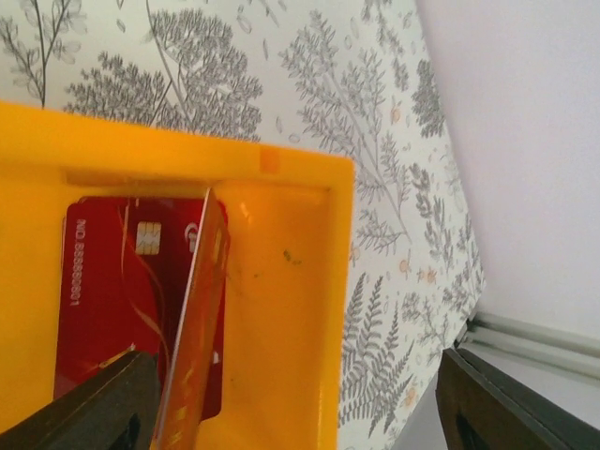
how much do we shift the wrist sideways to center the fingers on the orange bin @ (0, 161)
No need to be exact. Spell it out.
Left by five centimetres

